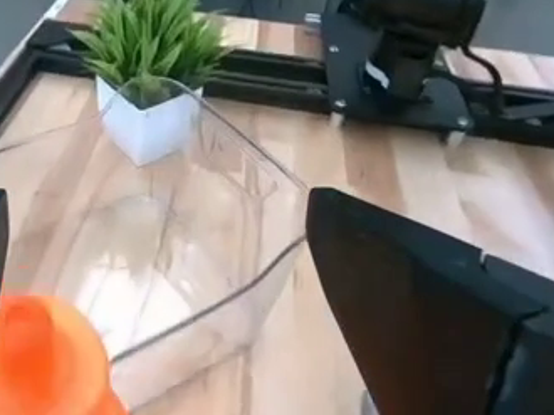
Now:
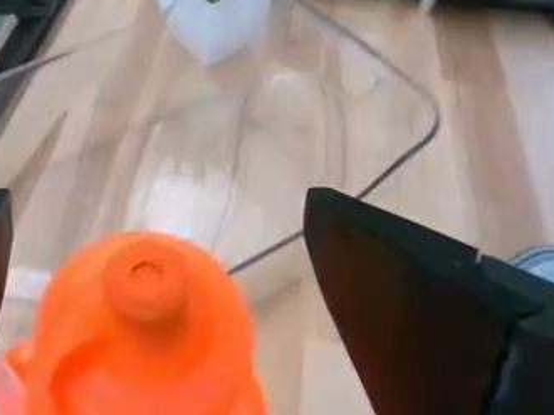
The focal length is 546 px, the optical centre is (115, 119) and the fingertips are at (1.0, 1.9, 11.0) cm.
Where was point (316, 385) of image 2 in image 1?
out of view
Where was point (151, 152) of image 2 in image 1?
[83, 240]
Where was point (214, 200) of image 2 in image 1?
[137, 287]
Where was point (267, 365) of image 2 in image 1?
out of view
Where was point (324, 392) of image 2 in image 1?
out of view
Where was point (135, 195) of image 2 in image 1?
[64, 279]
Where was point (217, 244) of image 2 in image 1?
[138, 329]
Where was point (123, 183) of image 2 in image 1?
[54, 268]
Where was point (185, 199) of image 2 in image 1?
[110, 284]
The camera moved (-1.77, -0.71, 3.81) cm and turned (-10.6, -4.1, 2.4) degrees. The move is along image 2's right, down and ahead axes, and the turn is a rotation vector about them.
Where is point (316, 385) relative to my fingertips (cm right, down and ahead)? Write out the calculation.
Same point in image 1: out of view, so can't triangulate
Depth ≈ 26.9 cm
Right of the camera = (x - centre x) × depth / focal length = (316 - 115) × 26.9 / 546 = 9.9 cm
Down from the camera = (y - centre y) × depth / focal length = (385 - 119) × 26.9 / 546 = 13.1 cm
From the fingertips = (right, down, depth) - fingertips = (9.9, 13.1, 26.9) - (1.0, 1.9, 11.0) = (8.9, 11.2, 15.9) cm
Between the fingers? no
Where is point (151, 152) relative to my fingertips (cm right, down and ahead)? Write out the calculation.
Same point in image 1: (83, 240)
Lens distortion: small
Corrected for the turn = (83, 240) rotated by (10.6, 4.1, -2.4) degrees = (125, 137)
Disparity in x = 125 - 151 = -26 px
Pixels from centre = 125 - 115 = 10 px
Depth = (focal length × move right - pixels from centre × move ahead) / disparity = (546 × (-1.77) - 10 × 3.81) / (-26) = (-966.42 - 38.1) / (-26) = -1004.52 / (-26) = 38.6 cm
Right of the camera = (x - centre x) × depth / focal length = (151 - 115) × 38.6 / 546 = 2.5 cm
Down from the camera = (y - centre y) × depth / focal length = (152 - 119) × 38.6 / 546 = 2.3 cm
From the fingertips = (right, down, depth) - fingertips = (2.5, 2.3, 38.6) - (1.0, 1.9, 11.0) = (1.5, 0.4, 27.6) cm
Between the fingers? no
